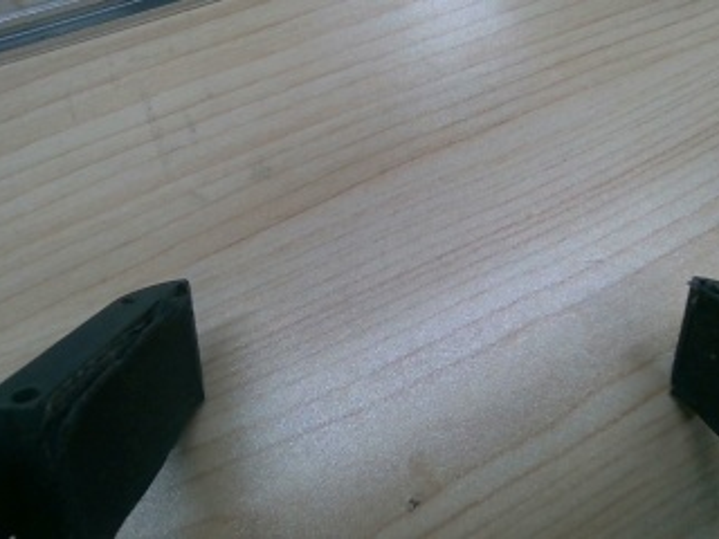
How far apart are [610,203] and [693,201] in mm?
20

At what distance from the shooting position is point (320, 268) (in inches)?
4.31

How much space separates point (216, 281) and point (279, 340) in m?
0.020

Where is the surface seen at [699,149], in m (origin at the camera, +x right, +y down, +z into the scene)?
(0.086, -0.030, 0.118)

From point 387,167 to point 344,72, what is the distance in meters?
0.035

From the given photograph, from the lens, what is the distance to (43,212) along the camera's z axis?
12.1cm

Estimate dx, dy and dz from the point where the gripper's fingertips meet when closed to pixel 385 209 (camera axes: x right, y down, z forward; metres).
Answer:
(-0.009, -0.022, 0.003)

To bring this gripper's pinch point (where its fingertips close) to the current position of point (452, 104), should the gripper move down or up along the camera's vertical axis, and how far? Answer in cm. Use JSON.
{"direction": "up", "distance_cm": 5.2}

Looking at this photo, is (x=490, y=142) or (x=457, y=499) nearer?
(x=457, y=499)

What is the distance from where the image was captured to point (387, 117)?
0.128 meters

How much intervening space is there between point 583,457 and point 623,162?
2.83 inches

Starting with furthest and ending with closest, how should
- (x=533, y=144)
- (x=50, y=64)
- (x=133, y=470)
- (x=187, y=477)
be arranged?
(x=50, y=64), (x=533, y=144), (x=187, y=477), (x=133, y=470)

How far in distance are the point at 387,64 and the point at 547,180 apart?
0.056 m

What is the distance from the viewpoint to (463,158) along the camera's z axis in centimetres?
12.1

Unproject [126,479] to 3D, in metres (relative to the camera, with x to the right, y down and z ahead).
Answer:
(-0.033, 0.030, 0.070)

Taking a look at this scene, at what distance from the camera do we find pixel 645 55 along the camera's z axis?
0.435ft

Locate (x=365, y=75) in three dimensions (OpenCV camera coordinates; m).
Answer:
(0.002, -0.054, 0.135)

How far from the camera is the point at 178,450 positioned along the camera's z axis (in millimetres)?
94

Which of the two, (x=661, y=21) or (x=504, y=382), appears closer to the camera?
(x=504, y=382)

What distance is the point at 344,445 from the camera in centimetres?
9.3

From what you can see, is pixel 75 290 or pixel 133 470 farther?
pixel 75 290

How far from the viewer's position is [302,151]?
0.124m

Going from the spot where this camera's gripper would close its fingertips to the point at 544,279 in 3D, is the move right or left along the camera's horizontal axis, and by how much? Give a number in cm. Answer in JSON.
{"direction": "right", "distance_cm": 2.5}

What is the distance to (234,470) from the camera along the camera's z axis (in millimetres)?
92

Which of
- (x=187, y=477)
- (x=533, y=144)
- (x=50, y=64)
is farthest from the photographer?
(x=50, y=64)

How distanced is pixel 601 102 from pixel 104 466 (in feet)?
0.442

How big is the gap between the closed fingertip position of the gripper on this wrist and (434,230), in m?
0.017
